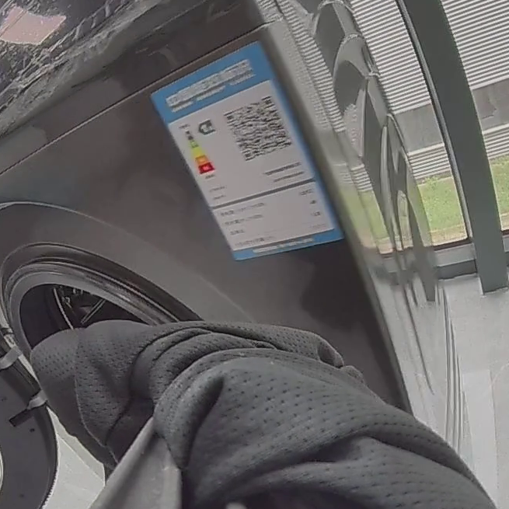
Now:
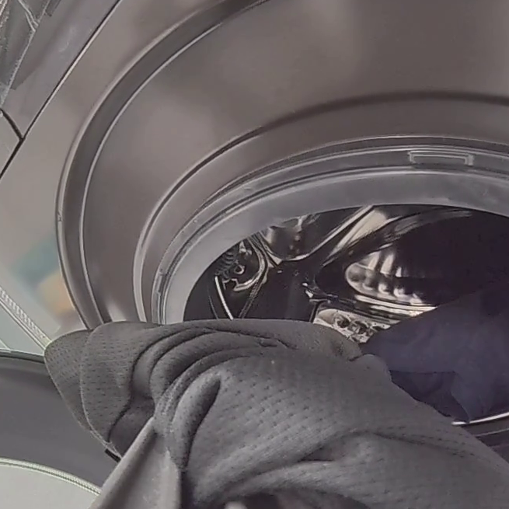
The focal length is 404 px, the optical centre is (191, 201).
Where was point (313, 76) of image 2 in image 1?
[54, 235]
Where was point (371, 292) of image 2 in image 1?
hidden
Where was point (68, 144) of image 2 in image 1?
out of view
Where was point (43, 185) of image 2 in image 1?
out of view
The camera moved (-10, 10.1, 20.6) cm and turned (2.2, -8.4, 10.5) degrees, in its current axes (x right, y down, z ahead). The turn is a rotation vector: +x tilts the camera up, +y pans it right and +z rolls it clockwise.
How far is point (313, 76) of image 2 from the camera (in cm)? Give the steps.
Match in image 1: (54, 235)
Lens distortion: too large to triangulate
Depth by eye: about 13.4 cm
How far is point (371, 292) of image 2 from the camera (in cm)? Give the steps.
Match in image 1: hidden, so can't triangulate
Depth by eye: about 54.6 cm
